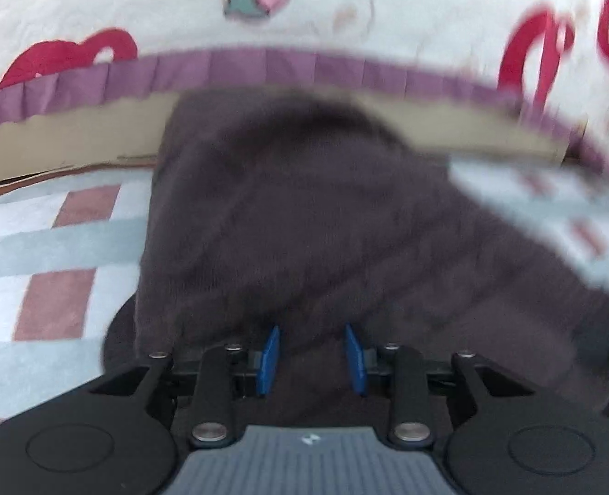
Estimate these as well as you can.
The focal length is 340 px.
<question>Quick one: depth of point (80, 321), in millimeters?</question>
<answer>226 mm or so.</answer>
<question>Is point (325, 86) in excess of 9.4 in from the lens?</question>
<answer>Yes</answer>
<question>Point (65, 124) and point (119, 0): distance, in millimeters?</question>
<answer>Around 156 mm, point to point.</answer>
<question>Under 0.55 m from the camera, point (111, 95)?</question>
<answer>Yes</answer>
